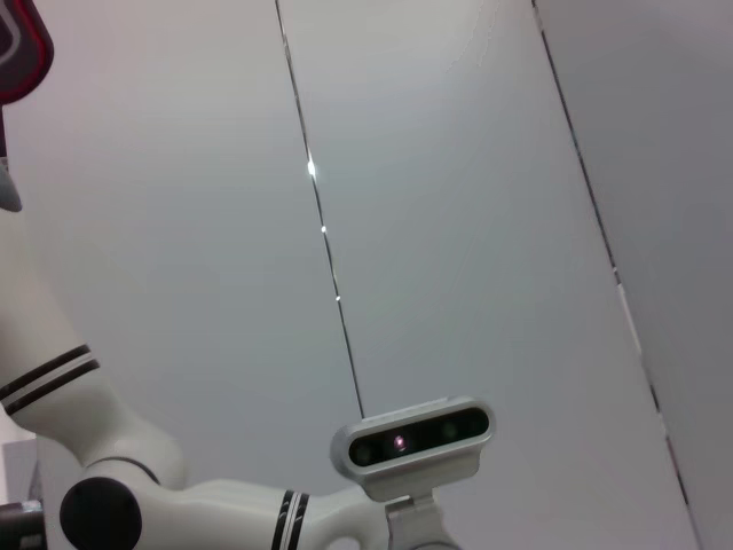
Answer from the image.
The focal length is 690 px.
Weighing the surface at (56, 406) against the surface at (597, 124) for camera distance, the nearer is the surface at (56, 406).
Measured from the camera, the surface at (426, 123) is 40.1 inches away.
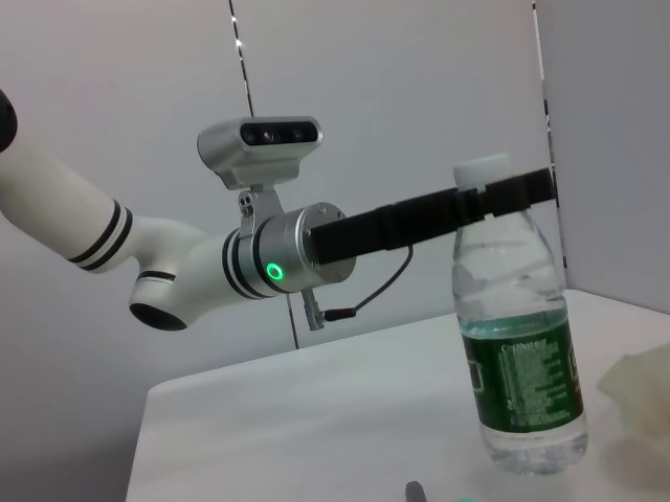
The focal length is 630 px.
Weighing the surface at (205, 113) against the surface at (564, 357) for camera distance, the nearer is the surface at (564, 357).
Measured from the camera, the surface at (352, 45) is 32.3 inches away.
